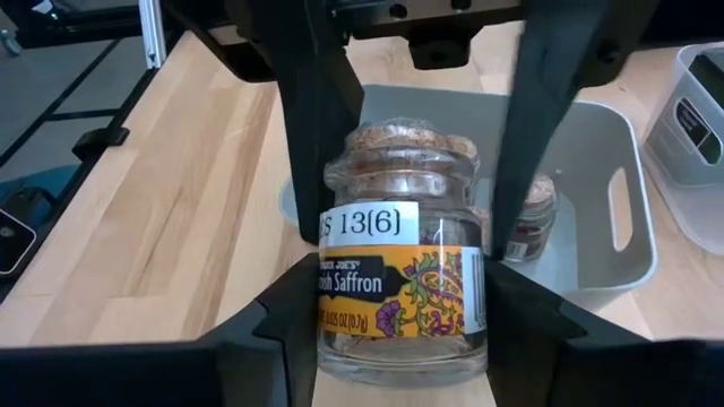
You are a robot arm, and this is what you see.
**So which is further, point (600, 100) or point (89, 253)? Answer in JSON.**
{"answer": "point (600, 100)"}

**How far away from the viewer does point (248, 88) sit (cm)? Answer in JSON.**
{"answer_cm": 44.6}

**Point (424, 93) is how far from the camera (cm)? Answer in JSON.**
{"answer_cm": 28.0}

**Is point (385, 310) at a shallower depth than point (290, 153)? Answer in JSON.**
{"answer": true}

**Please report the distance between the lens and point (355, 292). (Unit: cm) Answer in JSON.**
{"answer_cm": 7.6}

